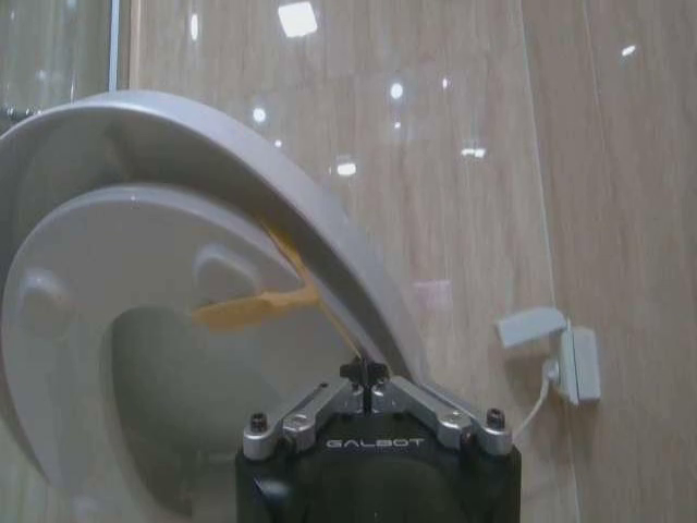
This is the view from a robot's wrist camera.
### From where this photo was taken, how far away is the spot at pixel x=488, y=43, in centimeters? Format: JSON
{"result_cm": 77.3}

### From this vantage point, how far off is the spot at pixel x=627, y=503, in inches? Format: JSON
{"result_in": 22.2}

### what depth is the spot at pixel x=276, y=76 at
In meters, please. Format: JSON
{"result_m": 0.889}

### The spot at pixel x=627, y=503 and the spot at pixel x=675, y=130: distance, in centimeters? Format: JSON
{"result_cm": 43.6}

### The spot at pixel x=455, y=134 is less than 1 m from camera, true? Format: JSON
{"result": true}

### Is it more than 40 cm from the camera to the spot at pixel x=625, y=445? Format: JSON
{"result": true}

